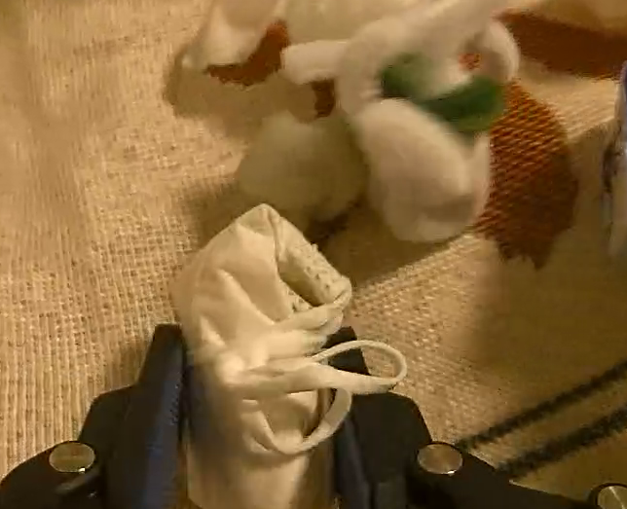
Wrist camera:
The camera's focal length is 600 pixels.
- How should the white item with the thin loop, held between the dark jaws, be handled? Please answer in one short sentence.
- Grip it gently by its folded body and keep the thin loop from snagging.
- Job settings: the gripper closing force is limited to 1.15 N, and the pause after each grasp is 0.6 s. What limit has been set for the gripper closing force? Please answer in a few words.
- 1.15 N
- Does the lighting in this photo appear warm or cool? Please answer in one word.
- Warm
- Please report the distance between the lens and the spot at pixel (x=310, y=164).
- 13.6 cm
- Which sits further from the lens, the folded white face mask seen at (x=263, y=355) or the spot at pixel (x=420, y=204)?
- The spot at pixel (x=420, y=204)
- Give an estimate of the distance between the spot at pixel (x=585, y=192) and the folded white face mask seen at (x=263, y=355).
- 10.0 cm
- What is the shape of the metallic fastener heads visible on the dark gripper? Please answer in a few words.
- Round, like small discs
